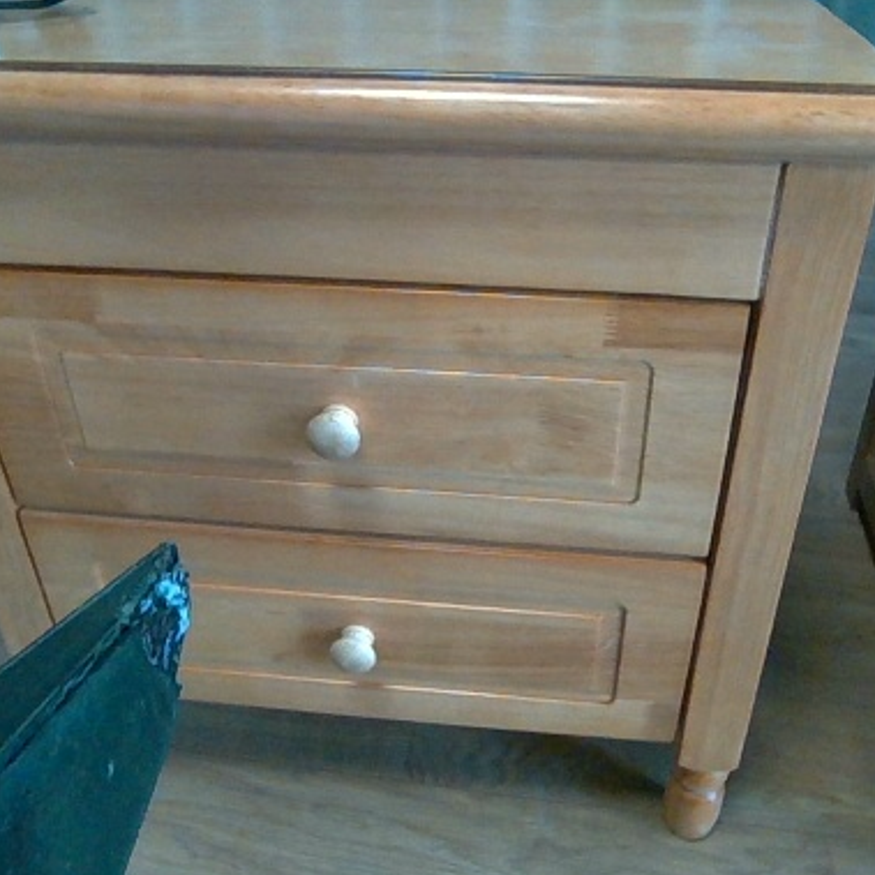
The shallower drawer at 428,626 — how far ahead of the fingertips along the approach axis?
301 mm
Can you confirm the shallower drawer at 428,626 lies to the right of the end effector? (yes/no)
No
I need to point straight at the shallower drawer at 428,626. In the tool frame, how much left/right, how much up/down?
Left: 34 mm; down: 324 mm
